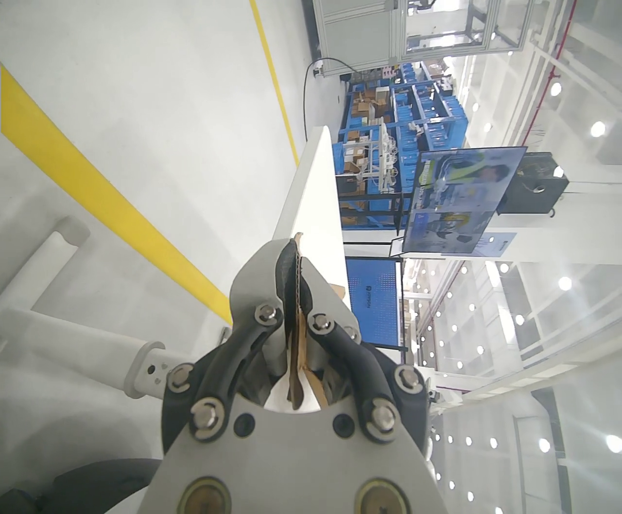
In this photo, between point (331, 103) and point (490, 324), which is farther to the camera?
point (490, 324)

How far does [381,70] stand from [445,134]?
2.373 metres

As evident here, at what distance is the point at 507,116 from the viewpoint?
400.4cm

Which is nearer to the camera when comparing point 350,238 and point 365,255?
point 350,238

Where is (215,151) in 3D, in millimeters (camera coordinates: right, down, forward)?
(-365, -490, 1025)

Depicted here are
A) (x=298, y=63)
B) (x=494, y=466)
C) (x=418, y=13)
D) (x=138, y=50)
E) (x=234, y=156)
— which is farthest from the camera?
(x=494, y=466)

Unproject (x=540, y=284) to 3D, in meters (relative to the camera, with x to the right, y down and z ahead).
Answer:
(4.369, 0.403, 3.895)

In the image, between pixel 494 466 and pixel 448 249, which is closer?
pixel 448 249

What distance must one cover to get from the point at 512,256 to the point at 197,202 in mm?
4311

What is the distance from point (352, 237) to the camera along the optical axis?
3788mm

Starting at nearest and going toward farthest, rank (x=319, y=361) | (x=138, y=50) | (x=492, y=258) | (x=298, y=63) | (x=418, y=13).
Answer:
(x=319, y=361) → (x=138, y=50) → (x=298, y=63) → (x=418, y=13) → (x=492, y=258)

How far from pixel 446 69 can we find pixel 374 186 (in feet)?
13.234

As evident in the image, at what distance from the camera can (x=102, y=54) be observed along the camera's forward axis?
55.0 centimetres

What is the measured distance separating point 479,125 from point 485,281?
321.3cm

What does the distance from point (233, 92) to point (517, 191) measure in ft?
11.687

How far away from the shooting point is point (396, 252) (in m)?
3.485

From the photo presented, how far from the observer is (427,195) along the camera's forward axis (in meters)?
2.284

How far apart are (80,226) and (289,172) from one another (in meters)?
1.590

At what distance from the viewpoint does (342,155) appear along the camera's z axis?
317.1 centimetres

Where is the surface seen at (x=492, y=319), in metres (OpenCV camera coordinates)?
(4.030, 1.183, 4.597)

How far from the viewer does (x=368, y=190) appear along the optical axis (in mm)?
2966

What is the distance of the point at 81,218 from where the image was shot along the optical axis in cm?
54.5

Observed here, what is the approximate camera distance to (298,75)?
2026mm
